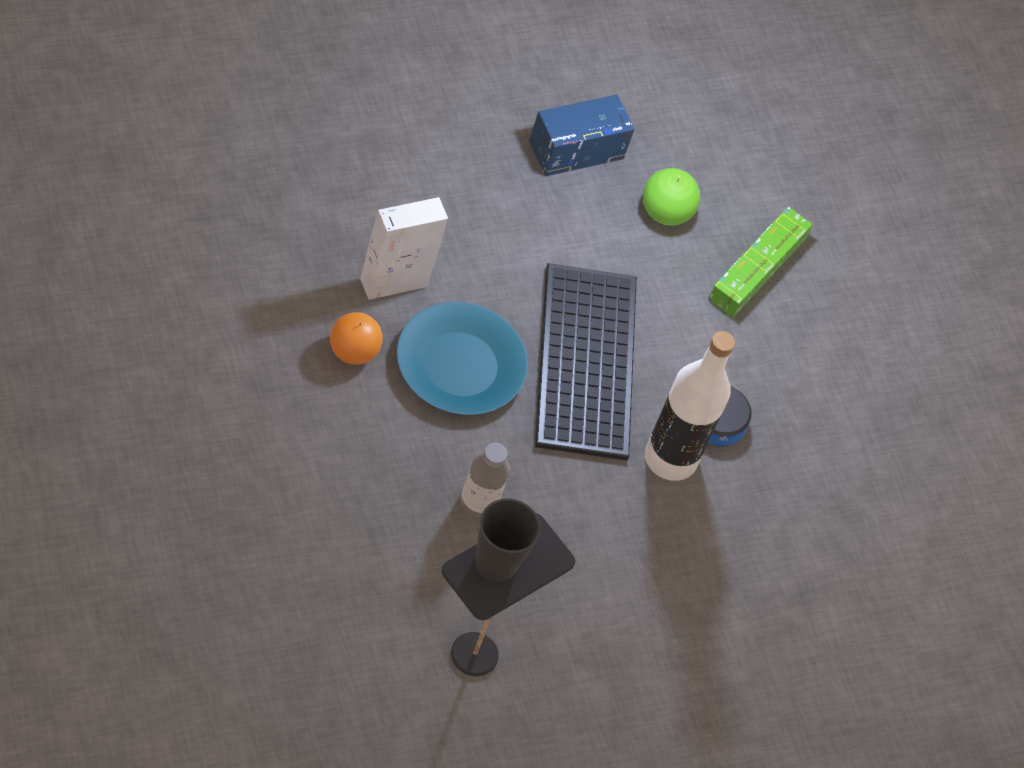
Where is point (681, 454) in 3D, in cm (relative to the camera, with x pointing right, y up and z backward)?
(23.0, -9.6, -417.4)

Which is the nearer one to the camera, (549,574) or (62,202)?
(549,574)

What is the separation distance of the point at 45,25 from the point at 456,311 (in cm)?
74.2

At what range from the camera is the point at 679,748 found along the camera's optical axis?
13.186 ft

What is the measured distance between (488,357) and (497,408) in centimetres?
9.4

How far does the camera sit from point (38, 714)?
12.725 feet

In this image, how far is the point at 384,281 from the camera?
168.05 inches

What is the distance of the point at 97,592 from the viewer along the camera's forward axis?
13.068 feet

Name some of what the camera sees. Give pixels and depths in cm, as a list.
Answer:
- box (581, 135): 442.2 cm
- cup (505, 538): 381.8 cm

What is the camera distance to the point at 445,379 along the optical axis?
4247 mm

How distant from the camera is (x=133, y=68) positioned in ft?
14.54

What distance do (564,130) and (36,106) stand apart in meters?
0.75

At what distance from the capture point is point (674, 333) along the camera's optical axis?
436.3 cm

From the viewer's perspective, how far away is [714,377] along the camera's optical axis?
13.281 feet

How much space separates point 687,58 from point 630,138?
0.23 metres

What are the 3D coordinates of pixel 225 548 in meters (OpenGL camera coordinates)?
(-0.377, -0.216, -4.051)

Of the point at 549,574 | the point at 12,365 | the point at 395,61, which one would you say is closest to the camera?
the point at 549,574

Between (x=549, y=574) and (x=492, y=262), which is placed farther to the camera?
(x=492, y=262)
